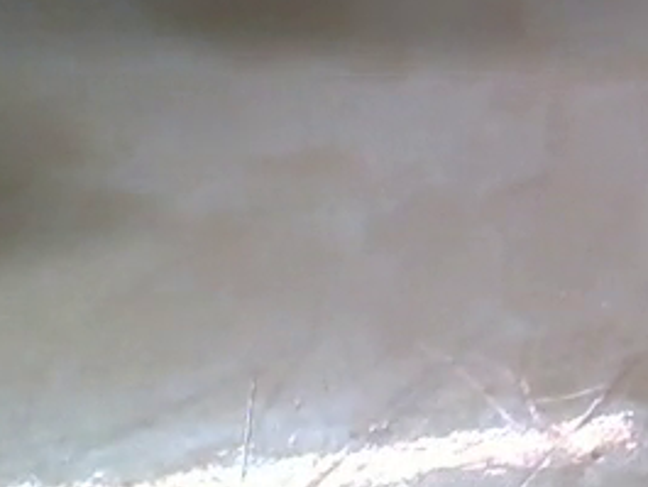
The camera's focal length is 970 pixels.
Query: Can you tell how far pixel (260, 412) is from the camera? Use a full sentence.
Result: Along the camera's viewing axis, pixel (260, 412) is 14.3 cm out.
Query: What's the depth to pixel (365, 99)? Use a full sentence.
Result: In camera coordinates, pixel (365, 99) has a depth of 13.2 cm.
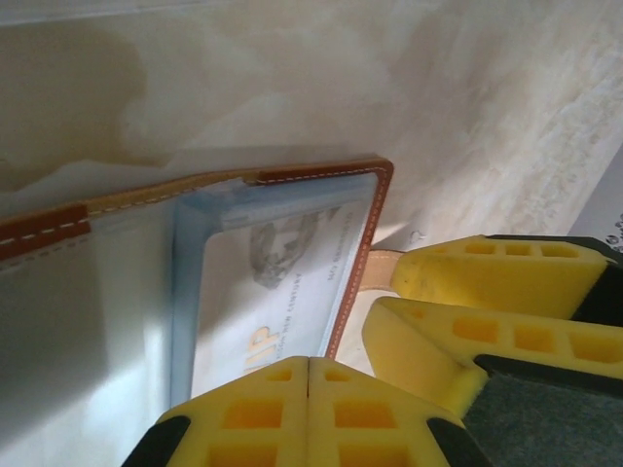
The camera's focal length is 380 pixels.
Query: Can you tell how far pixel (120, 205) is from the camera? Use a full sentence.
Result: Along the camera's viewing axis, pixel (120, 205) is 7.6 cm out.
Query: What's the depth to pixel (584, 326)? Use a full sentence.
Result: In camera coordinates, pixel (584, 326) has a depth of 8.5 cm.
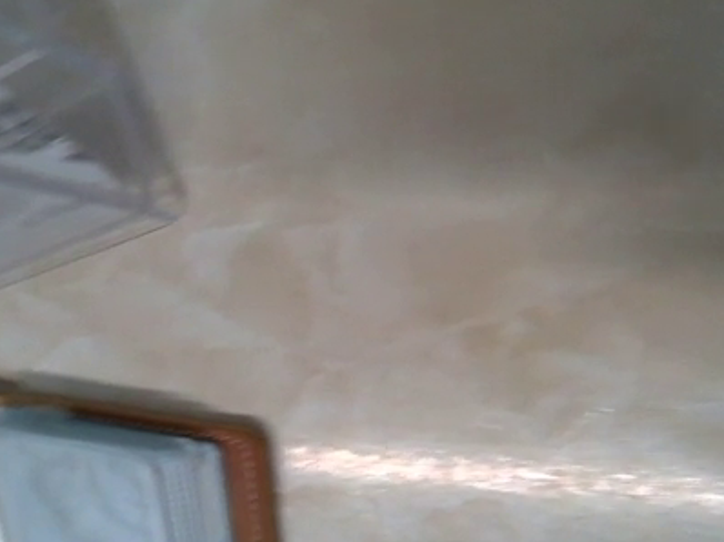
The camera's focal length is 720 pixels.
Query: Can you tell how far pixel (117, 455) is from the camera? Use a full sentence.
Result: Along the camera's viewing axis, pixel (117, 455) is 17.3 cm out.
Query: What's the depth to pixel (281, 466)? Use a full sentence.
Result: In camera coordinates, pixel (281, 466) has a depth of 17.2 cm.
